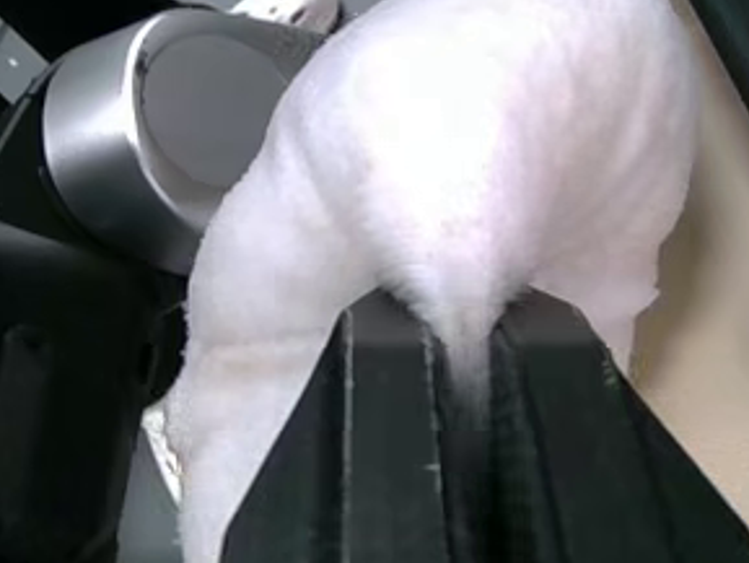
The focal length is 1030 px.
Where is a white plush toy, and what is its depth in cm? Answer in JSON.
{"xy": [480, 146], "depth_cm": 9.0}
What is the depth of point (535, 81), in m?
0.10
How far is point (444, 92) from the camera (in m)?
0.09
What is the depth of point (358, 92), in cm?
9.6
